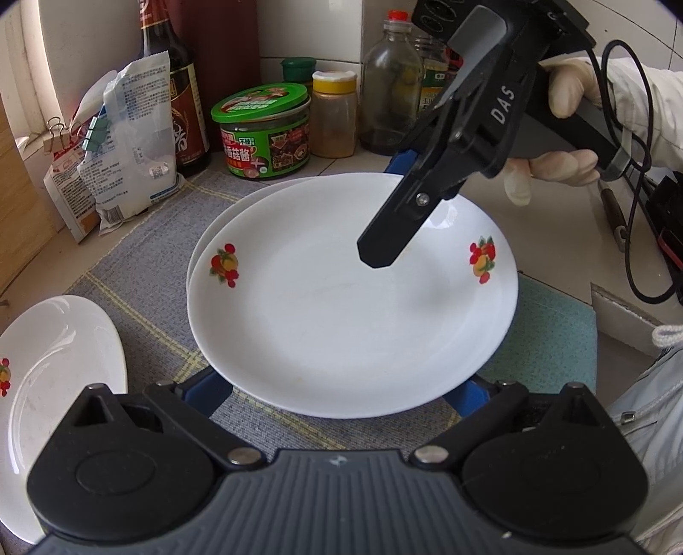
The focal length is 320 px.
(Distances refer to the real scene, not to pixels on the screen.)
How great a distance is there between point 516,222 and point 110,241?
1.338ft

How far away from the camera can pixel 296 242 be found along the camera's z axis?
0.672 ft

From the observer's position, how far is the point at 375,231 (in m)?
0.13

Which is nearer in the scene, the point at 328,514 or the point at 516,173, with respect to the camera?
the point at 328,514

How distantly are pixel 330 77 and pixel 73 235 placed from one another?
31.5 centimetres

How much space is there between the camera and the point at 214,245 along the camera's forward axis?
0.18 m

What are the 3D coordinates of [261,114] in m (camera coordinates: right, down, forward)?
(-0.069, -0.156, 0.254)

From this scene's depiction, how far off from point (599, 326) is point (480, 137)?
11.83 inches

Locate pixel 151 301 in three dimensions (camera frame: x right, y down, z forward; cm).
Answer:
(-14.1, 1.1, 21.1)

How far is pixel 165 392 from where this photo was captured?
0.09 meters

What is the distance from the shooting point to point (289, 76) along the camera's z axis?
30.3cm

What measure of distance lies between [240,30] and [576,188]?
1.620 feet

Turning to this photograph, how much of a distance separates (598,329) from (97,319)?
1.468 feet

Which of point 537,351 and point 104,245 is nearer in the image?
point 537,351

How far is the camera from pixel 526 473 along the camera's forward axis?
0.05 m

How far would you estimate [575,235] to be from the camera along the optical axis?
10.93 inches

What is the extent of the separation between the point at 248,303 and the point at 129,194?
0.673ft

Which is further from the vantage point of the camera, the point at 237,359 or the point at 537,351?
the point at 537,351

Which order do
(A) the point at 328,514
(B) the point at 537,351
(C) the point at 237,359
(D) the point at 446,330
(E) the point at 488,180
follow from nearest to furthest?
1. (A) the point at 328,514
2. (C) the point at 237,359
3. (D) the point at 446,330
4. (B) the point at 537,351
5. (E) the point at 488,180

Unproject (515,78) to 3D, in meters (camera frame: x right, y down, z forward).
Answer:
(0.070, -0.083, 0.092)

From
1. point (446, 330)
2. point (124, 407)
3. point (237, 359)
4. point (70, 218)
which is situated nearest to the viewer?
point (124, 407)

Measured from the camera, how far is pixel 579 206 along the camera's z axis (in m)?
0.32

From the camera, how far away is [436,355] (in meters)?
0.14
